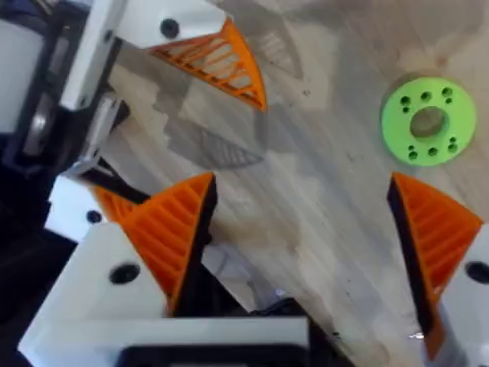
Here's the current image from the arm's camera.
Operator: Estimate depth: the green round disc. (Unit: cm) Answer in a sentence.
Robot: The green round disc sits 37.1 centimeters from the camera.
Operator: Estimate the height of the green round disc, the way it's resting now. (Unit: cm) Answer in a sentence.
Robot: The green round disc rises 2.1 centimeters from the table.
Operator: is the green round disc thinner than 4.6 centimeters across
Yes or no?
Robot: no
